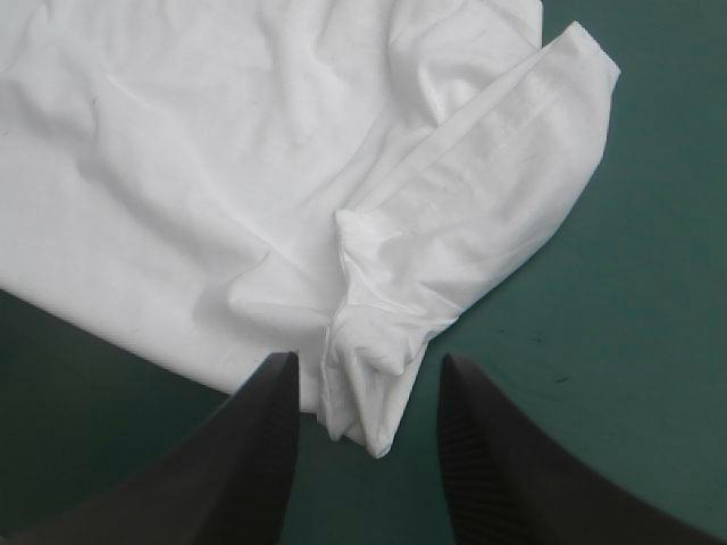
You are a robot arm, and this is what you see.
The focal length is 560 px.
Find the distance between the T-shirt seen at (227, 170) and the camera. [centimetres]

35.6 cm.

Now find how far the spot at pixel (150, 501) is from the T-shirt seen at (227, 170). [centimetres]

30.5 cm.

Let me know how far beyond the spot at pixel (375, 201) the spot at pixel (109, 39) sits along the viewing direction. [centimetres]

8.2 cm.

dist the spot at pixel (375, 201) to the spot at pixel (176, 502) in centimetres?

25.7 cm.

